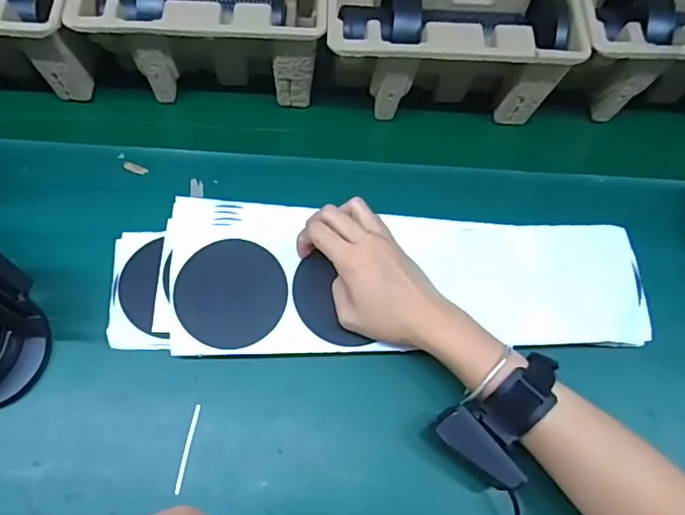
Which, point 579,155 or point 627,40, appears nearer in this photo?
point 627,40

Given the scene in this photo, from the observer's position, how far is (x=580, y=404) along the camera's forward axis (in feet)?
1.258

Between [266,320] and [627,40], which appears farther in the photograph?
[627,40]

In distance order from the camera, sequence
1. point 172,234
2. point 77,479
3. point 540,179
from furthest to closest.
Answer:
point 540,179 → point 172,234 → point 77,479

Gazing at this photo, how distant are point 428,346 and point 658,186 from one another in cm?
29.3

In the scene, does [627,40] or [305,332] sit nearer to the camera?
[305,332]

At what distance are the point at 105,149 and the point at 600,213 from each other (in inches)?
19.16

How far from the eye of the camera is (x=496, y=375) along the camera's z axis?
0.397m

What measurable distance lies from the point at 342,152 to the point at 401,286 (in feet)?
0.752

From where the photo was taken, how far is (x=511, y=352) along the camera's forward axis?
1.338ft

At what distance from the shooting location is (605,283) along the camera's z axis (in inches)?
19.09

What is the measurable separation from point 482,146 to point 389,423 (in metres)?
0.329

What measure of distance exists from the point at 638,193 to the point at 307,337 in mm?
345

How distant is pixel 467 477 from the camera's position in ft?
1.383

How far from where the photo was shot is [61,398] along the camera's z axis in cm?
42.2

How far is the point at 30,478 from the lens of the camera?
0.395 metres

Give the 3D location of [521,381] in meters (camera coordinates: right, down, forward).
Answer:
(0.126, 0.089, 0.386)

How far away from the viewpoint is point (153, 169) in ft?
1.684

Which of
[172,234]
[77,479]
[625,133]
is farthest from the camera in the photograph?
[625,133]

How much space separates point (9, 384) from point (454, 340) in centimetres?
35.8

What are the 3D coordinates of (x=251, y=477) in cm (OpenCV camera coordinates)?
(-7.2, 17.3, 40.9)

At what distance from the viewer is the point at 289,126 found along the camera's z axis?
58.7cm

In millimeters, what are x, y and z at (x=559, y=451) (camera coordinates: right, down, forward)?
(152, 137, 384)
